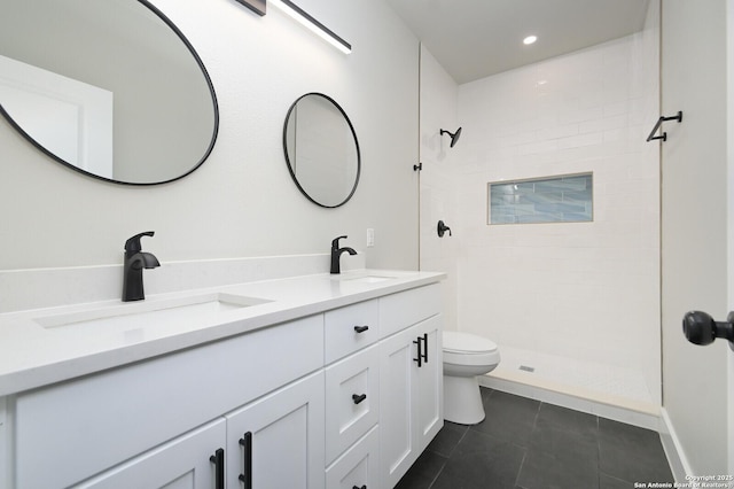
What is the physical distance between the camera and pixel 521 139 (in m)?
2.85

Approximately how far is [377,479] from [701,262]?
4.53 ft

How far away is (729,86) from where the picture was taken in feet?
1.92

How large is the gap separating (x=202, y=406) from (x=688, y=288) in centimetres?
178

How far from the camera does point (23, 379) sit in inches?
16.5

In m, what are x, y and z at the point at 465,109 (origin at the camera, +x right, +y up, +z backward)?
(0.95, 1.31, -3.13)

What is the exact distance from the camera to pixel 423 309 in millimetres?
1487

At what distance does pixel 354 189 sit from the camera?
184 cm

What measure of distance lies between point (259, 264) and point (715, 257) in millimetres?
1539

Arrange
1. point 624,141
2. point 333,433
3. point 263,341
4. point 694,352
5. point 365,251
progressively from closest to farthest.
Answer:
point 263,341
point 333,433
point 694,352
point 365,251
point 624,141

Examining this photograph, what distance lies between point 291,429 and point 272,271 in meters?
0.68

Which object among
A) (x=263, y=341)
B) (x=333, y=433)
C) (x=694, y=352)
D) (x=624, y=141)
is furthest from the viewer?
(x=624, y=141)

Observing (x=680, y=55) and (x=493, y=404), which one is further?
(x=493, y=404)

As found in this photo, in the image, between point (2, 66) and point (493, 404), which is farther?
point (493, 404)

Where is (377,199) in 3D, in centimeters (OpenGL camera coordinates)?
(7, 29, -204)

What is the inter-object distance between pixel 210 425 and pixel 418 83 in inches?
98.9

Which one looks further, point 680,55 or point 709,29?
point 680,55

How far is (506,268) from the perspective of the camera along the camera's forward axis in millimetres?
2943

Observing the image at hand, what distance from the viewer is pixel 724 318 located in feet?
3.03

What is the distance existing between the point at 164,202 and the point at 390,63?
172 centimetres

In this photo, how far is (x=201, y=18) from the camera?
1.15 metres

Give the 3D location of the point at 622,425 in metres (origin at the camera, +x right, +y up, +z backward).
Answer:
(1.47, -1.04, -1.86)

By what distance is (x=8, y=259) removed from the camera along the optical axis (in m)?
0.78
